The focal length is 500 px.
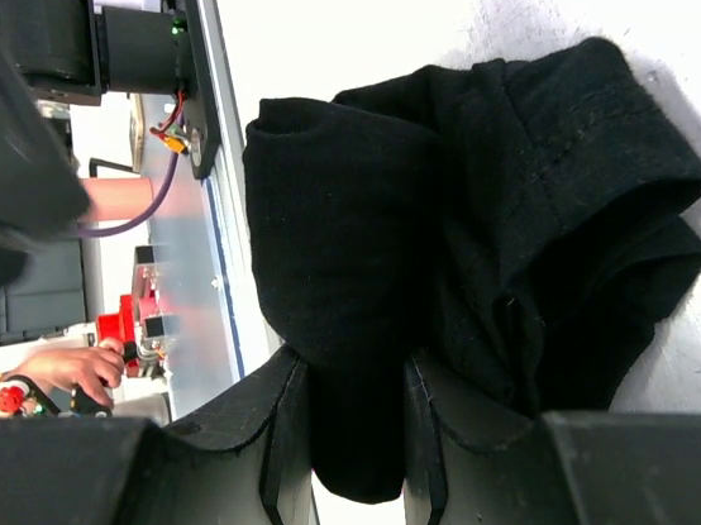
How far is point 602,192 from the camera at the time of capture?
0.080 metres

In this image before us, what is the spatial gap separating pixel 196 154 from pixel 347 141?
12.64 inches

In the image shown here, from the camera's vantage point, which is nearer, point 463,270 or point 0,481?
point 0,481

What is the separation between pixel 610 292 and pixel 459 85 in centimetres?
5.9

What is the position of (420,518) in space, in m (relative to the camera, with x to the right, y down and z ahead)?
(0.012, 0.045, 0.088)

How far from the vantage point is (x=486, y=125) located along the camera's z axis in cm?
10.7

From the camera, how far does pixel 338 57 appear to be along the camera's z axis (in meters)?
0.185

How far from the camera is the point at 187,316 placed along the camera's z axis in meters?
0.553

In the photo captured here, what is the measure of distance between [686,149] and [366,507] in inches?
6.63

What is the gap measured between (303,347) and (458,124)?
6.3 centimetres

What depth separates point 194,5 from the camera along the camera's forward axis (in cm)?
38.4

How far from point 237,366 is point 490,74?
303 millimetres

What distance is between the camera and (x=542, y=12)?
0.330ft

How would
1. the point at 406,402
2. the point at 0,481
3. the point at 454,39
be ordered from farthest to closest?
the point at 454,39, the point at 406,402, the point at 0,481

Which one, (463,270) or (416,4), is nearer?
(463,270)

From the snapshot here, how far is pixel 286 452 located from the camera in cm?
7.9

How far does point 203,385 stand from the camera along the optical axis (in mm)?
504

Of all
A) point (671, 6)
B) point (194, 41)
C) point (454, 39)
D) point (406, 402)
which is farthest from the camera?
point (194, 41)

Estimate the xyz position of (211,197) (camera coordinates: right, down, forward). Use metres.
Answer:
(-0.109, -0.051, 0.395)

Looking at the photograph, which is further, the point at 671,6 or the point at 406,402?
the point at 406,402

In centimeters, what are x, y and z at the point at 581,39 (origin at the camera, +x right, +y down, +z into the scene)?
(4.4, -4.2, 9.3)

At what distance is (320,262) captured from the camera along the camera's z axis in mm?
110
